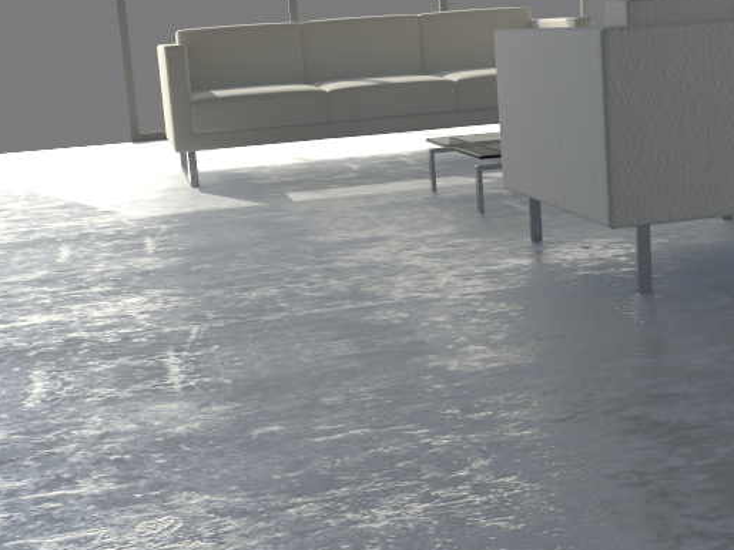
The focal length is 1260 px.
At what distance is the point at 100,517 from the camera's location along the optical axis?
177 centimetres

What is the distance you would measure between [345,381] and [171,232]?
6.54 feet

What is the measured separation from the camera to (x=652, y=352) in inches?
91.8

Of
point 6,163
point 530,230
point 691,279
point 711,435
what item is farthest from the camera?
point 6,163

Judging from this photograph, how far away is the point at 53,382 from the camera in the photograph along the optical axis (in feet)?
8.14

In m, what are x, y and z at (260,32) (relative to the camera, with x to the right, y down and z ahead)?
(-0.49, -1.13, 5.87)

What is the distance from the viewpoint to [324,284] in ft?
10.5

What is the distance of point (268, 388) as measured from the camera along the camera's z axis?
2.32m

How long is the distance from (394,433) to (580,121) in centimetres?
113

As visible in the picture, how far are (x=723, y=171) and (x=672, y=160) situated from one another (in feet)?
0.42

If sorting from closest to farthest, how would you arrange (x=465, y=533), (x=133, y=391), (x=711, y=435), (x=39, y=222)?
(x=465, y=533)
(x=711, y=435)
(x=133, y=391)
(x=39, y=222)

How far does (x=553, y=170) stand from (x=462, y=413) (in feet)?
3.78

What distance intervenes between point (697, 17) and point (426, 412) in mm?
1227

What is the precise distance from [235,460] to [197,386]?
0.44 metres

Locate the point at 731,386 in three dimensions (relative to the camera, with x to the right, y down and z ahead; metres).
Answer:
(0.61, 0.19, 2.09)

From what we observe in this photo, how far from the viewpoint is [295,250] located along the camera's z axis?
3.70 metres

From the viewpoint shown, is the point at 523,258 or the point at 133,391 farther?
the point at 523,258

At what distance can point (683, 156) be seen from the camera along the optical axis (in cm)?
275

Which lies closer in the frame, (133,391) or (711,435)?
(711,435)

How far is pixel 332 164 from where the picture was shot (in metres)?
5.82

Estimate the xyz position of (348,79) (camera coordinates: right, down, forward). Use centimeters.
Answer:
(-8, -91, 586)

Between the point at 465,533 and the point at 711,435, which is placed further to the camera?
the point at 711,435

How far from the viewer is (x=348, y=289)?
3095mm
